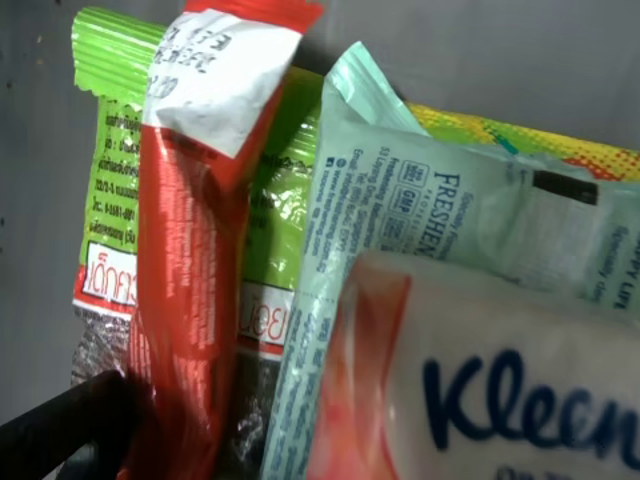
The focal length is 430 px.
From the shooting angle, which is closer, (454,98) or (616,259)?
(616,259)

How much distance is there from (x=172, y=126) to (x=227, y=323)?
0.038m

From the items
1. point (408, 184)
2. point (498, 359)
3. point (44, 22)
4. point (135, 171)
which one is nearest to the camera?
point (498, 359)

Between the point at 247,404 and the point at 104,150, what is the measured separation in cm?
6.3

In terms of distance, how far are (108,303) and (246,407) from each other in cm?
3.8

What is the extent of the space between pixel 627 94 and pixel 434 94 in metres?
0.045

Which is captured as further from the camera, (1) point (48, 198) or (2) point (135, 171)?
(1) point (48, 198)

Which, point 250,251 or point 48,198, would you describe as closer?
point 250,251

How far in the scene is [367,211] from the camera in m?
0.073

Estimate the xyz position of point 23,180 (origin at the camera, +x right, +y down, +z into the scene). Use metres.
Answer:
(-0.079, -0.016, 0.120)

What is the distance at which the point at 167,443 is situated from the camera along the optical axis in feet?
0.292

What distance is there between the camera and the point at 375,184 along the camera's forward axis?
7.3cm

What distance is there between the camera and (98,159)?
0.097 meters

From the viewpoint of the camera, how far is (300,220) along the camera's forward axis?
90mm

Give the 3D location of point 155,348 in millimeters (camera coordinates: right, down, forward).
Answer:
(-32, 21, 87)

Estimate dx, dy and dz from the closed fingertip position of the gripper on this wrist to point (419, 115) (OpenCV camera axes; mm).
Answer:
(18, -63, 4)

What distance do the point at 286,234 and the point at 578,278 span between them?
0.179ft

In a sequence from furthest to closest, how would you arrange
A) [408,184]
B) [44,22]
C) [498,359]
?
1. [44,22]
2. [408,184]
3. [498,359]

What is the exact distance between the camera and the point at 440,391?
51mm

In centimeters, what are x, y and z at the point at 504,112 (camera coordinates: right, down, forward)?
(4.5, -3.1, 10.2)

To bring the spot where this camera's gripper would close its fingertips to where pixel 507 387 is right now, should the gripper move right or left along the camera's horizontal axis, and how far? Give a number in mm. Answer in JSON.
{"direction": "right", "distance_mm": 17}

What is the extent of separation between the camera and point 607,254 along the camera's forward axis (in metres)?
0.068

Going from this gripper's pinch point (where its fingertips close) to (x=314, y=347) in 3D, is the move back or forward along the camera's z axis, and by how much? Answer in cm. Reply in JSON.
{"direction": "back", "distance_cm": 2.0}

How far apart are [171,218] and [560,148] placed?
84mm

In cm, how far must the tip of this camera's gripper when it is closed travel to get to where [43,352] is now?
8.9

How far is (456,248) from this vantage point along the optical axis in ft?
0.232

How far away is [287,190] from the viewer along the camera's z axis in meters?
0.089
